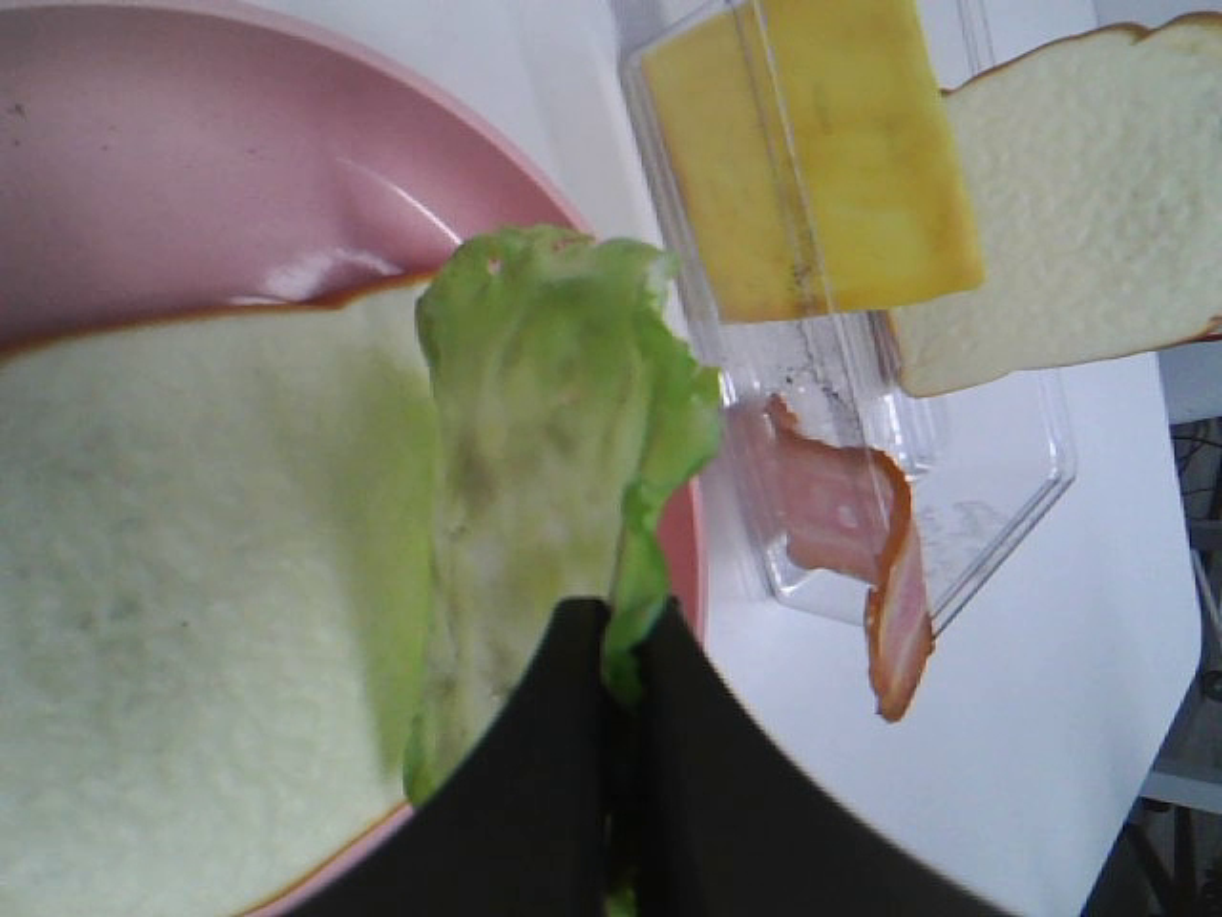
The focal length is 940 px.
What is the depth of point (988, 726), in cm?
40.5
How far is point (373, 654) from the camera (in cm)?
17.4
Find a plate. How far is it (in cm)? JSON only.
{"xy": [205, 153], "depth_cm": 17.5}
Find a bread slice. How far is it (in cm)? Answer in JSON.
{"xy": [1089, 138], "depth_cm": 29.7}
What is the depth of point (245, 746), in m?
0.159
